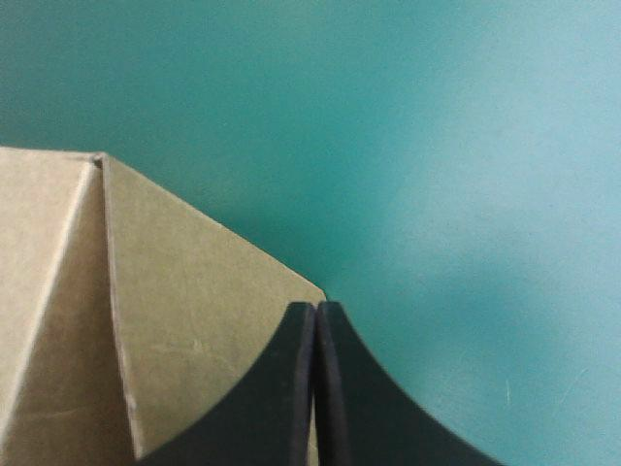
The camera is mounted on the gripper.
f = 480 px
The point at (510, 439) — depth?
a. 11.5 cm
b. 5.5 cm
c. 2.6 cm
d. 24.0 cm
d.

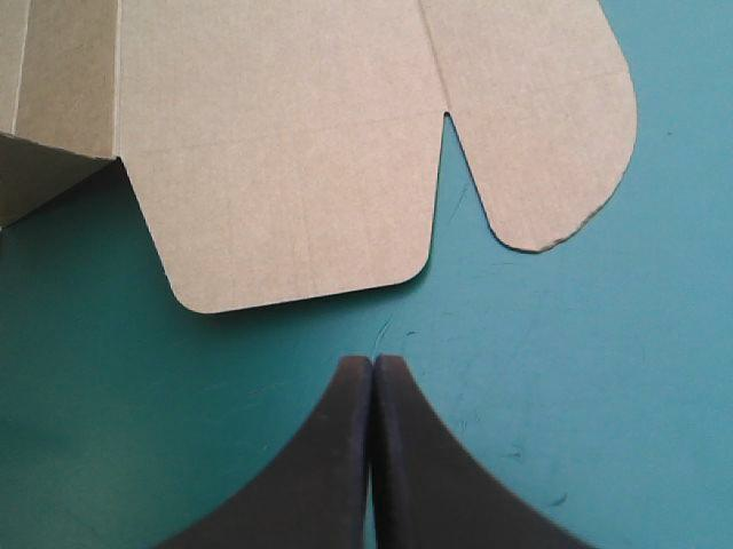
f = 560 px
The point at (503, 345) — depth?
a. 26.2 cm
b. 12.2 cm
a.

